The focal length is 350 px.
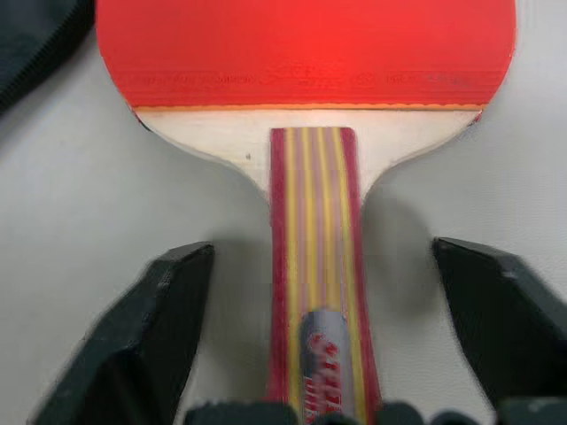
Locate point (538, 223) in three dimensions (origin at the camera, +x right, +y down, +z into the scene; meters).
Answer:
(0.079, 0.004, 0.106)

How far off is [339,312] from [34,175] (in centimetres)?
9.9

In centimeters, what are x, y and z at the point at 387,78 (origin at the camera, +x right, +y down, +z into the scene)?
(3.4, -4.2, 10.9)

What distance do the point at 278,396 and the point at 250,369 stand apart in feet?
0.066

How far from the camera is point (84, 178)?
108 mm

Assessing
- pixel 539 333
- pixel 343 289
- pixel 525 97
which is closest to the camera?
pixel 539 333

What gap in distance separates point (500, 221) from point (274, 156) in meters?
0.072

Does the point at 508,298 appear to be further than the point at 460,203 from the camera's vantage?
No

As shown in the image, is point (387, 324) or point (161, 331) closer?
point (161, 331)

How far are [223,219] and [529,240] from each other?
0.093m

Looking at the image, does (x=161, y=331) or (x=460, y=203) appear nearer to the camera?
(x=161, y=331)

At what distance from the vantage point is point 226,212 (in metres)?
0.108

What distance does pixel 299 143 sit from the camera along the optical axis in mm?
100

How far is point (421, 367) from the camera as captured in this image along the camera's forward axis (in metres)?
0.093

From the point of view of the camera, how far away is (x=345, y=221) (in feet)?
0.301

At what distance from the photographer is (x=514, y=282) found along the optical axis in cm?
6.8

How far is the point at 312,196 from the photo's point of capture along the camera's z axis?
3.72 inches

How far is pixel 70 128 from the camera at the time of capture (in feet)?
0.370

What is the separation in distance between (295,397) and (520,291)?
5.0 centimetres

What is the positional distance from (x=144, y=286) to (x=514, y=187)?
11.1cm

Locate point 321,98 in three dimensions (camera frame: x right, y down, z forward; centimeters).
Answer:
(1.3, -3.5, 10.7)

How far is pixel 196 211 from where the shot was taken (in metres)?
0.107

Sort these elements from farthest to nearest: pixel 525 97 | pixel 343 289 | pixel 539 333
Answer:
pixel 525 97
pixel 343 289
pixel 539 333
